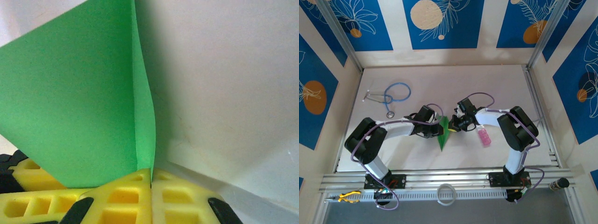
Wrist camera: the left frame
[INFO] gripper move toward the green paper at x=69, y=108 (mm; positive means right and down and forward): [-37, -37, 5]
